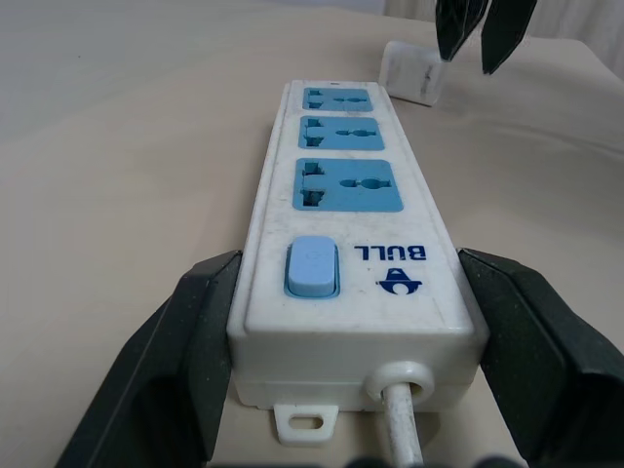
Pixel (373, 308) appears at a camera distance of 8.3 centimetres.
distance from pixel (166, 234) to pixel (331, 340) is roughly 9.4 centimetres
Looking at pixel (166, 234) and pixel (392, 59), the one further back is pixel (392, 59).
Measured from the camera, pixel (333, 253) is 9.1 centimetres away.
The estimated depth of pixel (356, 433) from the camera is 9.6 centimetres.
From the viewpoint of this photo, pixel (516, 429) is 7.1 centimetres away.
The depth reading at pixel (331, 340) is 8.0 centimetres.
